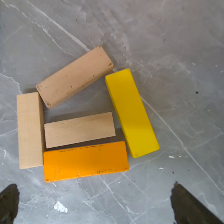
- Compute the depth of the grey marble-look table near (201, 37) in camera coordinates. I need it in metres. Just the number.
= 0.217
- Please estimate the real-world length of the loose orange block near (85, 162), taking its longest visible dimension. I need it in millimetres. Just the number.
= 89
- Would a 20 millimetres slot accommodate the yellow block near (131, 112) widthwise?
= no
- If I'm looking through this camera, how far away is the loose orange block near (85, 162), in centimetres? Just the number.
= 16.8
